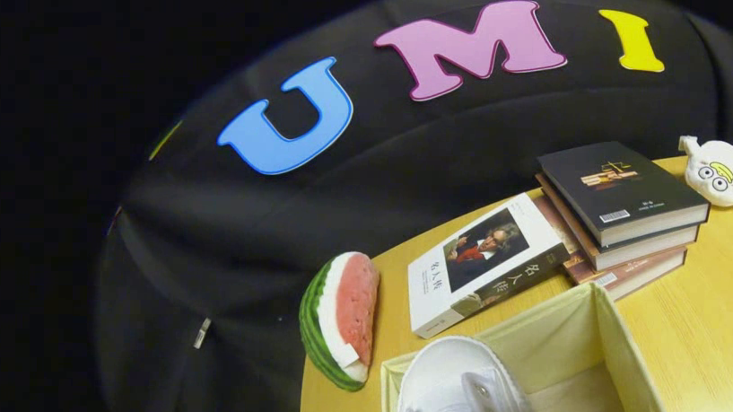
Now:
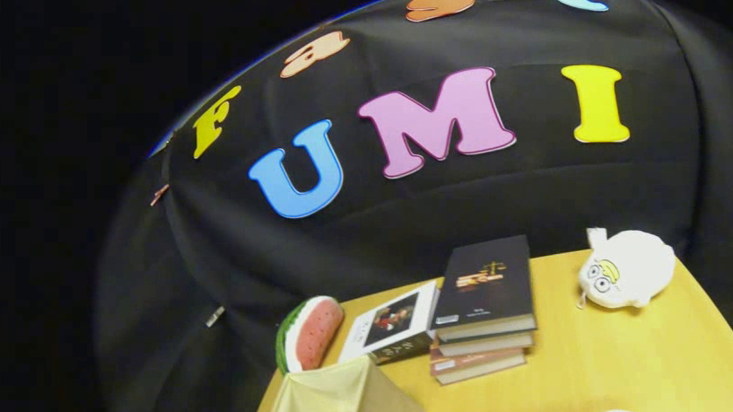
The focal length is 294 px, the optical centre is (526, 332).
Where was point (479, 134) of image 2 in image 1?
[528, 54]
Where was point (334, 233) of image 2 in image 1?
[343, 179]
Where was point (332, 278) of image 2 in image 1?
[351, 233]
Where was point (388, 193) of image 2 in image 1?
[415, 120]
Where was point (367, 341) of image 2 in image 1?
[454, 283]
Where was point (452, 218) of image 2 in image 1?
[500, 137]
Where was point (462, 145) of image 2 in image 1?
[509, 64]
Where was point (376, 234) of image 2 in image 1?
[404, 167]
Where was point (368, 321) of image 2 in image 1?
[437, 262]
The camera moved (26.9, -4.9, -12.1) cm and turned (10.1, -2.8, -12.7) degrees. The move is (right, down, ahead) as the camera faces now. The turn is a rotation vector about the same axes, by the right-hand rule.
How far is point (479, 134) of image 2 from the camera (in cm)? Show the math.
Match in image 1: (528, 54)
Lens distortion: too large to triangulate
Depth ≈ 54.8 cm
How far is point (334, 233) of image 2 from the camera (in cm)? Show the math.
Match in image 1: (343, 179)
Lens distortion: too large to triangulate
Depth ≈ 67.4 cm
